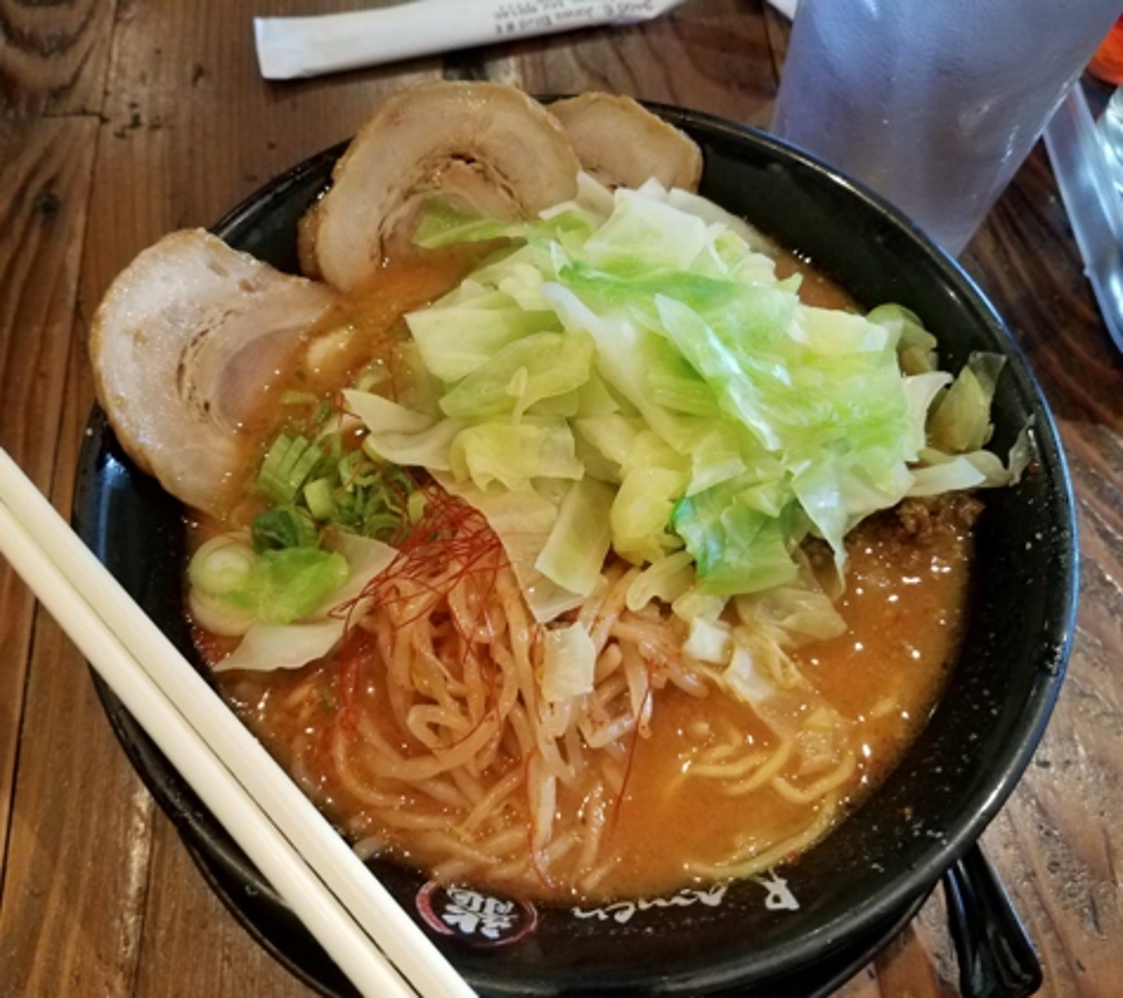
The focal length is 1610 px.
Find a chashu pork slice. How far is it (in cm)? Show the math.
Pixel: (195, 358)
Edges: (161, 483), (225, 244)
Size in pixels = √((225 - 161)² + (483 - 244)²) = 247 px
Real size ≈ 5.5 cm
Depth = focal length · real size / size in pixels = 1610 · 5.5 / 247 = 35.9 cm
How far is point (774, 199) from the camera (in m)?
0.40
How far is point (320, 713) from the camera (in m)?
0.34
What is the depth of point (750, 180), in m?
0.40
